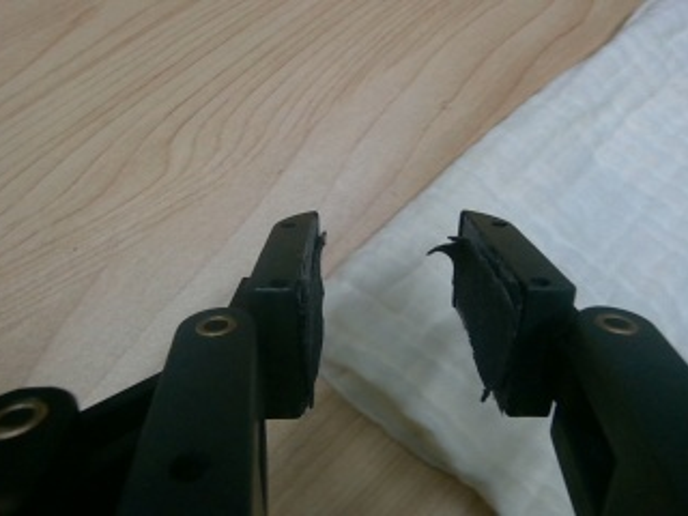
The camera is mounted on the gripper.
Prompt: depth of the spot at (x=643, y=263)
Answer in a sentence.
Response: The spot at (x=643, y=263) sits about 0.14 meters away.

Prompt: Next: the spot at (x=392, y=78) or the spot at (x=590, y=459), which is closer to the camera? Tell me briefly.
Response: Should be the spot at (x=590, y=459).

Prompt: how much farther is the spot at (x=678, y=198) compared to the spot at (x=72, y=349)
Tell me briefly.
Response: 0.02 meters, approximately.

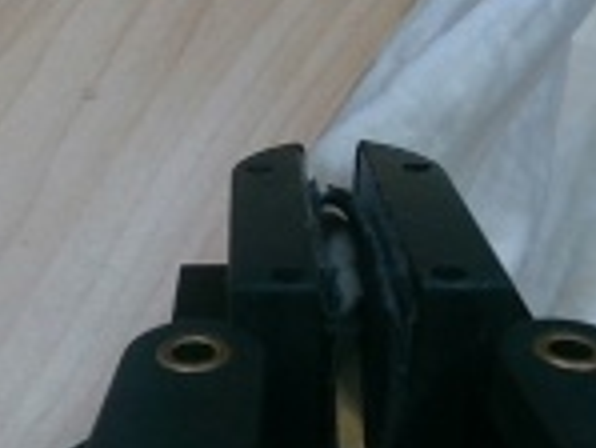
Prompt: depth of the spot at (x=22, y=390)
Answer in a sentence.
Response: The spot at (x=22, y=390) sits about 0.16 meters away.

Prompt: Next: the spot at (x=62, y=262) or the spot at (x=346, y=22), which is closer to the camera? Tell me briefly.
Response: Should be the spot at (x=62, y=262).

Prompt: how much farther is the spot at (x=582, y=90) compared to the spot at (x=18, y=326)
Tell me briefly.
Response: 0.03 meters, approximately.

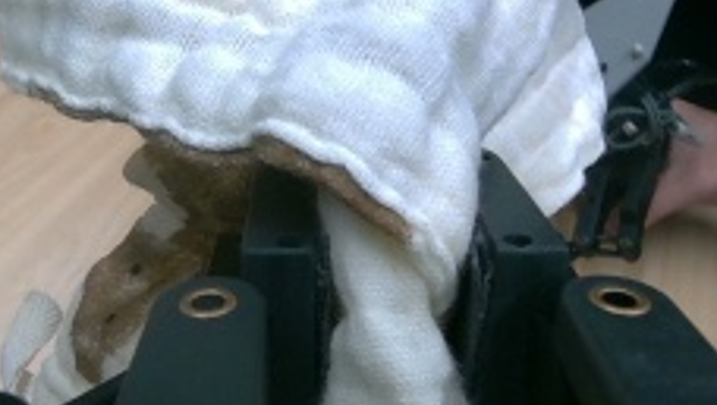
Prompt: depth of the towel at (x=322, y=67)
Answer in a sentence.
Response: The towel at (x=322, y=67) sits about 0.08 meters away.

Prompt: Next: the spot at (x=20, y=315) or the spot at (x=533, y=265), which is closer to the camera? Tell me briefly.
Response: Should be the spot at (x=533, y=265).

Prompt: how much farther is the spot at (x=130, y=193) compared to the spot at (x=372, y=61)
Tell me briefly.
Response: 0.31 meters, approximately.

